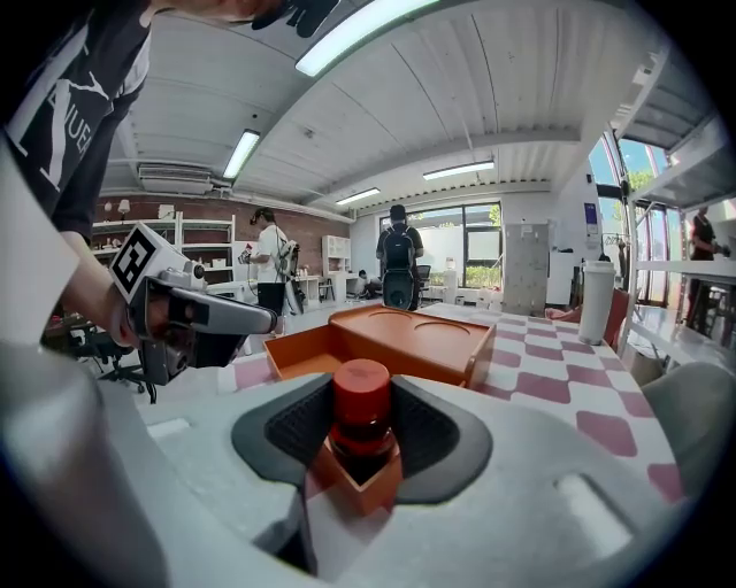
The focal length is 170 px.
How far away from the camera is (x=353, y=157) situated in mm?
2600

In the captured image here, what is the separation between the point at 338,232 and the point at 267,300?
13.428 feet

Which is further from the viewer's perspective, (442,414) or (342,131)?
(342,131)

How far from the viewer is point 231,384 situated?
0.21 metres

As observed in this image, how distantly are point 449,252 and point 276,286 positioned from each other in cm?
406.8

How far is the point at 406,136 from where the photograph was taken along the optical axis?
6.579 ft

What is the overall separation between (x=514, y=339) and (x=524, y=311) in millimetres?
3808

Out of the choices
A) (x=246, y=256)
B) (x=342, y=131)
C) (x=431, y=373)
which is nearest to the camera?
(x=431, y=373)

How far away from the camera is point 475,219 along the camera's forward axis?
3738 millimetres

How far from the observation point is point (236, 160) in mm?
1700

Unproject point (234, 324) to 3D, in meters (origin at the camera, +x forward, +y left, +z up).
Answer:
(0.140, 0.125, -0.032)

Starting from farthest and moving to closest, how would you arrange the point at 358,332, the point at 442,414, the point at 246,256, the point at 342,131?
1. the point at 342,131
2. the point at 246,256
3. the point at 358,332
4. the point at 442,414

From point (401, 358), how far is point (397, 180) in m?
4.23

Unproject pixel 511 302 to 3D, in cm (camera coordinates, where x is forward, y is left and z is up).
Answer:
(298.4, -299.9, -24.1)

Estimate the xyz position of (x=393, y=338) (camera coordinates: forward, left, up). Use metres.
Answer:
(0.224, -0.037, -0.063)

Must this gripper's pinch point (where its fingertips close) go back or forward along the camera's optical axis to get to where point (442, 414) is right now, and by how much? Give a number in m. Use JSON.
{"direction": "back", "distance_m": 0.046}

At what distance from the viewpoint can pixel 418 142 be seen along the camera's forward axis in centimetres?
214.4

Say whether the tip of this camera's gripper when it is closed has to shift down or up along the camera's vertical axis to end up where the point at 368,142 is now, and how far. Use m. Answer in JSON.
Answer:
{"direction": "up", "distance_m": 2.340}

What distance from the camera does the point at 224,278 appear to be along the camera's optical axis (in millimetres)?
3045

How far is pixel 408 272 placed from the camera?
66.48 inches

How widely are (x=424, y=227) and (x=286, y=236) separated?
3676 mm

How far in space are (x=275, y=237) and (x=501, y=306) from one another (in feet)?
13.76

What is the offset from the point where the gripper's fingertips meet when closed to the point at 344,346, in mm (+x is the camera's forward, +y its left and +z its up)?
(174, 29, -39)

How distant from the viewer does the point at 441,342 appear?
0.20 m

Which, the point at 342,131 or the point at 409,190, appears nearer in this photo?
the point at 342,131

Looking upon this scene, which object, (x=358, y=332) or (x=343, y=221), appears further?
(x=343, y=221)

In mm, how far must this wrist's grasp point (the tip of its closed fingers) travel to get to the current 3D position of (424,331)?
162
